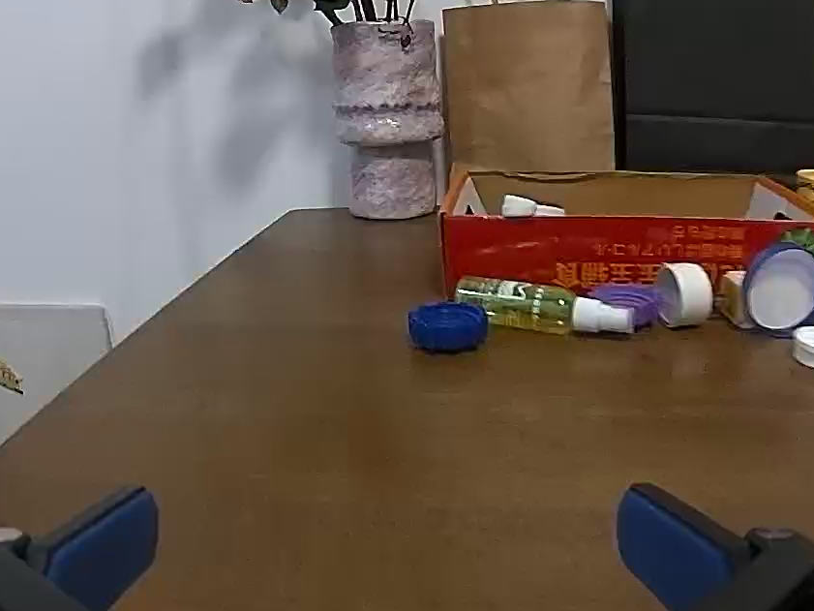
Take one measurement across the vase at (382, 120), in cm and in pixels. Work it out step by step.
Physical span ≈ 12.7 cm
Endpoints: (336, 122), (442, 119)
Span in the image = √((442 - 336)² + (122 - 119)²) = 106 px
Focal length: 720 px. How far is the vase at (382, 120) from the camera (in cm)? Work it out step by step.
Distance = focal length × physical span / span in the image = 720 × 12.7 / 106 = 86.3 cm
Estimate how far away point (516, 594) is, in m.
0.264
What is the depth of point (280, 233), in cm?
83.7
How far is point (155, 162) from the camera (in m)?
1.033
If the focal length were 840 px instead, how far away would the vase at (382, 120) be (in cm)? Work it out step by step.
Distance = focal length × physical span / span in the image = 840 × 12.7 / 106 = 100.6 cm
